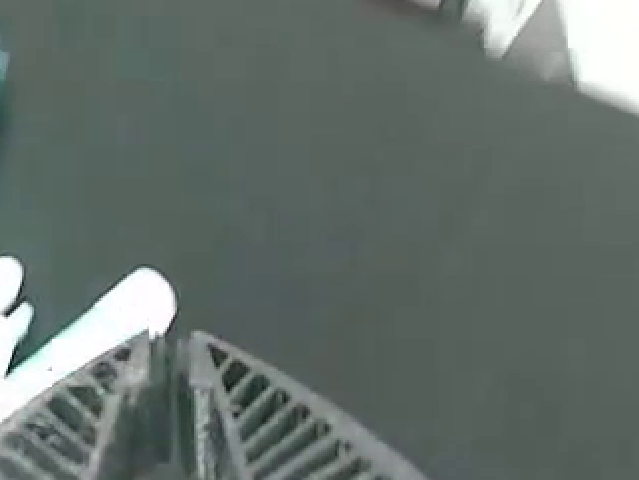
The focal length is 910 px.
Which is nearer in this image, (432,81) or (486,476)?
(486,476)

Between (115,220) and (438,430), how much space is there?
13.1cm

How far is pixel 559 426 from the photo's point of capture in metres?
0.330

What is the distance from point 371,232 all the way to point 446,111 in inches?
3.59

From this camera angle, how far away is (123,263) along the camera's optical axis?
0.309 meters

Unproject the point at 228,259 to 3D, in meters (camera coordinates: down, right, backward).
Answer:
(0.007, -0.032, -0.325)

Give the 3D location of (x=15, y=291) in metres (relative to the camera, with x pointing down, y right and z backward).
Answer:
(0.017, -0.097, -0.285)

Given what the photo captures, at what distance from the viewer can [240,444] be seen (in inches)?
4.14

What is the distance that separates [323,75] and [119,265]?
0.484ft

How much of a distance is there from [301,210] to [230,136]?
0.143 ft

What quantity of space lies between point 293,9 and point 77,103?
132mm

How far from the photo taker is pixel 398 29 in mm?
451

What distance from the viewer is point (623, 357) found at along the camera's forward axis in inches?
14.16

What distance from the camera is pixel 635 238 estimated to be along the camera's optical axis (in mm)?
406

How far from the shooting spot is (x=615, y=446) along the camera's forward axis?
13.10 inches

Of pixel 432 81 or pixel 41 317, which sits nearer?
pixel 41 317

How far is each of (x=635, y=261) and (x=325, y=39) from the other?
16.7 cm

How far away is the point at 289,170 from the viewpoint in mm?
363

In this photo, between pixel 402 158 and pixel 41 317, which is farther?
pixel 402 158

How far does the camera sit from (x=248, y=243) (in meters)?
0.333

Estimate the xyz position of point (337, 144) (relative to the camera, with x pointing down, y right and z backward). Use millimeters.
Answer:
(-40, 8, -383)
